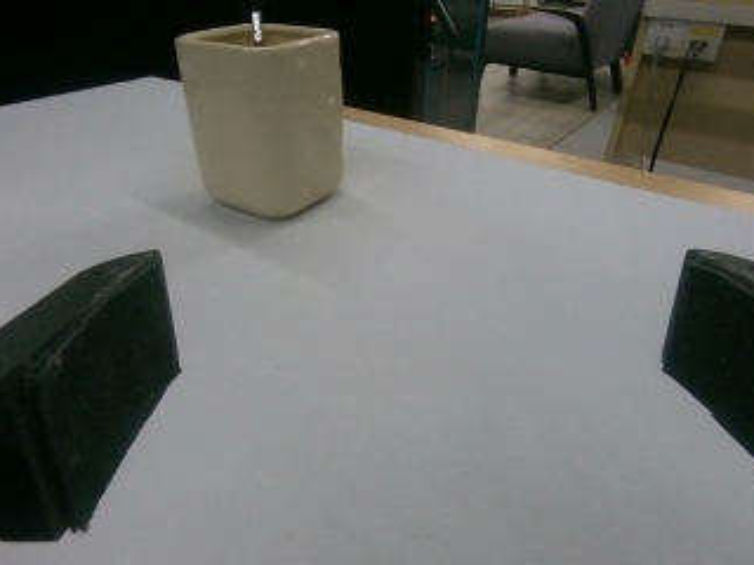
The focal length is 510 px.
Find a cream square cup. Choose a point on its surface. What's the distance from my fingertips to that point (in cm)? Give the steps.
Where the fingertips would meet: at (423, 312), depth ≈ 11.2 cm
Cream square cup: at (260, 88), depth ≈ 28.9 cm
Forward = object depth - fingertip depth = 28.9 - 11.2 = 17.7 cm
Right of the fingertips ≈ -7.8 cm
Down from the fingertips ≈ -11.6 cm
Straight-line distance = √(forward² + right² + down²) = √(17.7² + (-7.8)² + (-11.6)²) = 22.6 cm
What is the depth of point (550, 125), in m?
2.870
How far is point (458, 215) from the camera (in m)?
0.357
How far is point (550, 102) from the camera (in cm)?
328.3
